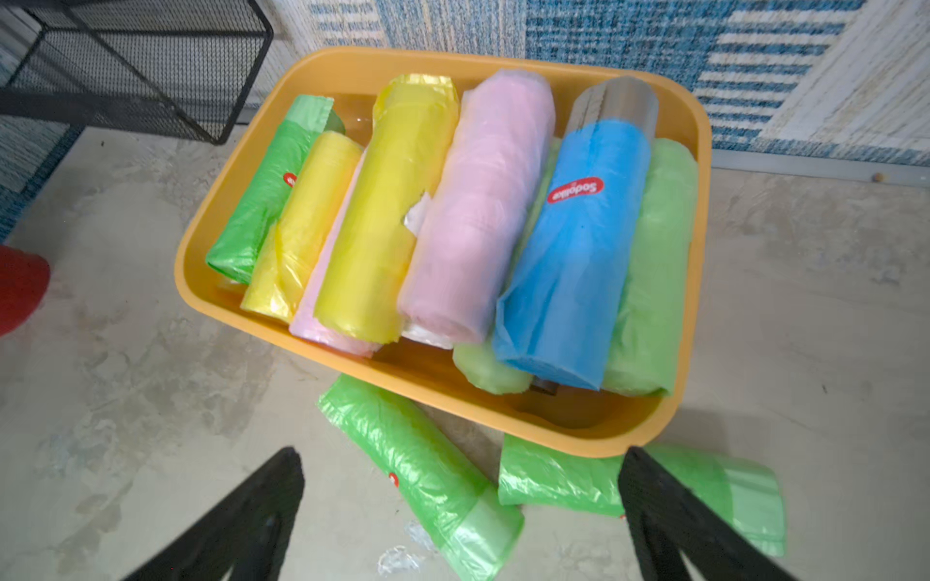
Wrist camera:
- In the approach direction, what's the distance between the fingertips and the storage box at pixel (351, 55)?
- Around 29.5 centimetres to go.
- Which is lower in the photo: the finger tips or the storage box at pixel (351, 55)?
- In the photo, the finger tips appear lower than the storage box at pixel (351, 55).
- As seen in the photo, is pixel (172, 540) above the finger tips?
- No.
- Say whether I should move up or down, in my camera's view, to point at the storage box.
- Up in the wrist-cam view.
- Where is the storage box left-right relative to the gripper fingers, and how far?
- 10.2 centimetres left, roughly.
